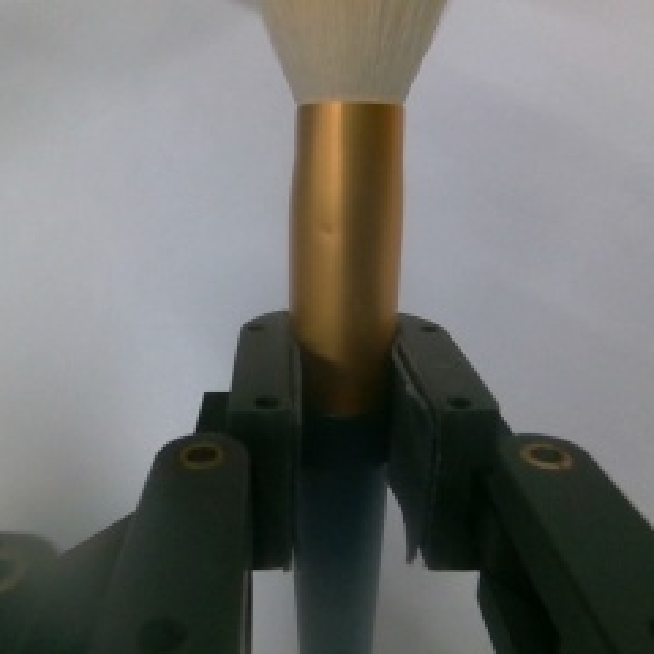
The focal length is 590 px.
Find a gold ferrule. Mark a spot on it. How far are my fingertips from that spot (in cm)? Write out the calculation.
Where the fingertips would meet: at (332, 360), depth ~ 11.2 cm
Gold ferrule: at (347, 164), depth ~ 6.9 cm
Ahead = object depth - fingertip depth = 6.9 - 11.2 = -4.3 cm
Right of the fingertips ~ -0.2 cm
Down from the fingertips ~ -2.5 cm
Straight-line distance = sqrt(ahead**2 + right**2 + down**2) = sqrt((-4.3)**2 + (-0.2)**2 + (-2.5)**2) = 5.0 cm
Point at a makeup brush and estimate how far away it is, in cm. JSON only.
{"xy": [352, 44], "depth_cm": 6.6}
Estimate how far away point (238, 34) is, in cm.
26.4
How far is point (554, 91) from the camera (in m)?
0.212
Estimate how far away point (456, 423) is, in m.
0.068
